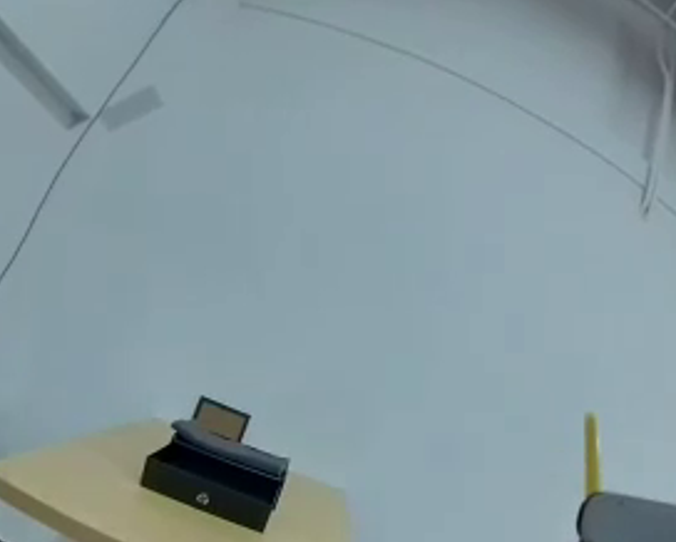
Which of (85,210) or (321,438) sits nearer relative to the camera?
(321,438)

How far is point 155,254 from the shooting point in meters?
1.080

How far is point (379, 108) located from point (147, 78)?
0.707 meters

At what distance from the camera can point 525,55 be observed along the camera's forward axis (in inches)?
52.90

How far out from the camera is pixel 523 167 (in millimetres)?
1203

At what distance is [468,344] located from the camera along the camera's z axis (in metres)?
1.039

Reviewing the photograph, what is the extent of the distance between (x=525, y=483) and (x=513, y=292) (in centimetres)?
60.6

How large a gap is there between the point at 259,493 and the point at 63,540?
0.857 m

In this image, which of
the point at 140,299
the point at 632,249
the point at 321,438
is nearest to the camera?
the point at 321,438

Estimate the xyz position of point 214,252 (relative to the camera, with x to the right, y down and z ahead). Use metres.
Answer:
(-0.346, -0.061, 1.086)

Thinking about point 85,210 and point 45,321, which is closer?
point 45,321

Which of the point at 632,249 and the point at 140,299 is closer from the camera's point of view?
the point at 140,299

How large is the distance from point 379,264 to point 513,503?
0.843 m

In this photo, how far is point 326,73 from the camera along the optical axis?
1.259m

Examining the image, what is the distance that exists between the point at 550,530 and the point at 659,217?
4.124ft

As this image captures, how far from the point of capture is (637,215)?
119.5 cm

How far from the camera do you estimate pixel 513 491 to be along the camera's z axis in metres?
0.921

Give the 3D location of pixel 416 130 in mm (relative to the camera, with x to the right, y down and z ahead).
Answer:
(237, -455, 1214)

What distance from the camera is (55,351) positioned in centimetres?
99.9

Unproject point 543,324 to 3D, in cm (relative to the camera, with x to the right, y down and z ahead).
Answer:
(63.5, 13.9, 106.4)

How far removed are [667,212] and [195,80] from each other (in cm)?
176.0

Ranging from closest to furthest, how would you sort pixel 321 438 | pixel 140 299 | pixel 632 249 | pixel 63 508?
pixel 63 508, pixel 321 438, pixel 140 299, pixel 632 249

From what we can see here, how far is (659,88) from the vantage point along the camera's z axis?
139.4 centimetres
